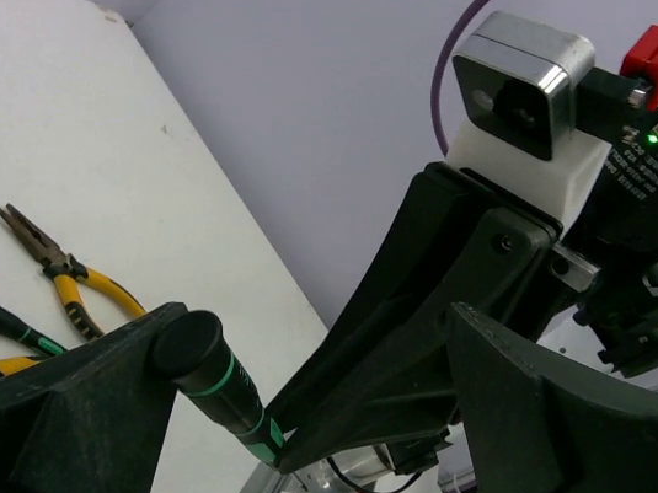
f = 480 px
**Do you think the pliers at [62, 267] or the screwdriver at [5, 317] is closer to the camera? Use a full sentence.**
Of the pliers at [62, 267] and the screwdriver at [5, 317], the camera is closer to the screwdriver.

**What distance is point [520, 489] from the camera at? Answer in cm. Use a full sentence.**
In this image, the depth of point [520, 489] is roughly 9.0 centimeters.

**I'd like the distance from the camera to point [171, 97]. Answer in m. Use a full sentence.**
Seen from the camera, point [171, 97] lies at a depth of 0.844 meters.

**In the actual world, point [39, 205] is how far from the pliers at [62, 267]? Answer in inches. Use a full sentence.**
The 3D distance between point [39, 205] and the pliers at [62, 267] comes to 3.1 inches.

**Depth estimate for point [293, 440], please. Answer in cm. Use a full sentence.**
The distance from the camera to point [293, 440] is 17.0 centimeters.

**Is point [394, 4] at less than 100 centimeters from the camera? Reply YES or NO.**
YES

